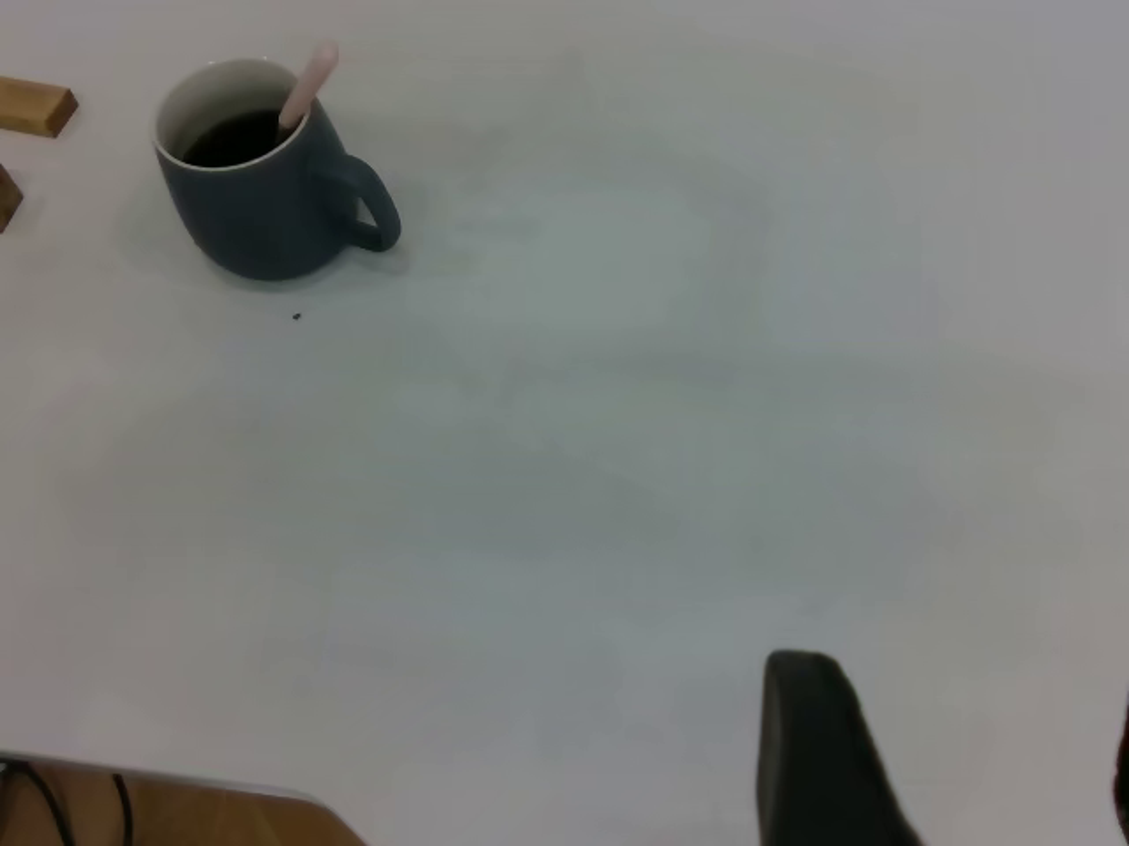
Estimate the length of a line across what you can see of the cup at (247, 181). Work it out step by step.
Actual size ≈ 8.0 cm
Edges: (180, 215), (338, 137)
Size in pixels = √((338 - 180)² + (215 - 137)²) = 176 px
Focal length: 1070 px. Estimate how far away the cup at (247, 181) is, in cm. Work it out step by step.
Depth = focal length × actual size / size in pixels = 1070 × 8.0 / 176 = 48.6 cm
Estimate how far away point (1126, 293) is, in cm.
50.9
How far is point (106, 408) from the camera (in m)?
0.496
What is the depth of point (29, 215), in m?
0.551
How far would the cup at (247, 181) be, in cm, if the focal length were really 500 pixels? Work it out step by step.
Depth = focal length × actual size / size in pixels = 500 × 8.0 / 176 = 22.7 cm
